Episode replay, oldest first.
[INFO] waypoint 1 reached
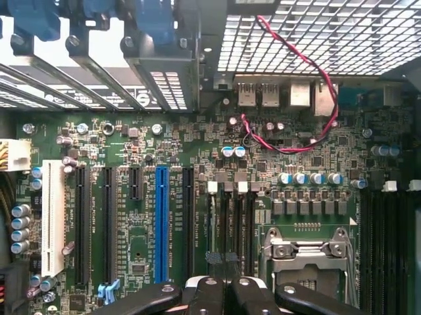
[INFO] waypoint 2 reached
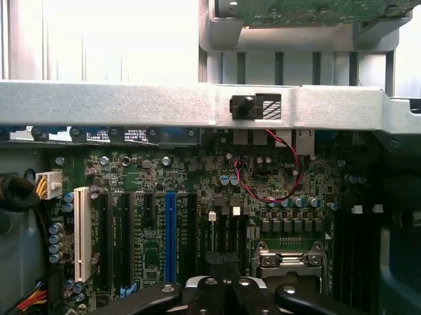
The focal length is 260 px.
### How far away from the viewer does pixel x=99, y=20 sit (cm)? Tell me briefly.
The camera sees pixel x=99, y=20 at a depth of 25.3 cm.

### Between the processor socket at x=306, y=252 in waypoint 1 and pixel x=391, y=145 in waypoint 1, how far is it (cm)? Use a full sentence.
The straight-line distance between pixel x=391, y=145 in waypoint 1 and the processor socket at x=306, y=252 in waypoint 1 is 11.6 cm.

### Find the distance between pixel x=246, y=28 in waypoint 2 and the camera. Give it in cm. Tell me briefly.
Pixel x=246, y=28 in waypoint 2 sits 25.9 cm from the camera.

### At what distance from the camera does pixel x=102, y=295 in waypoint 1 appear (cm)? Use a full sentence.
From where the picture was taken, pixel x=102, y=295 in waypoint 1 is about 19.0 cm away.

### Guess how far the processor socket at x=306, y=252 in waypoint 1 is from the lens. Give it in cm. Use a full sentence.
The photo places the processor socket at x=306, y=252 in waypoint 1 at a depth of 20.4 cm.

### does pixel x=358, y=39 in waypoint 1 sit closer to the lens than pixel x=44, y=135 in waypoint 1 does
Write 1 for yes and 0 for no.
1

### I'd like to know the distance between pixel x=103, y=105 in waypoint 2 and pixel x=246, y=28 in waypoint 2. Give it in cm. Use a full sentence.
Pixel x=246, y=28 in waypoint 2 lies at a distance from pixel x=103, y=105 in waypoint 2 of about 21.2 cm.

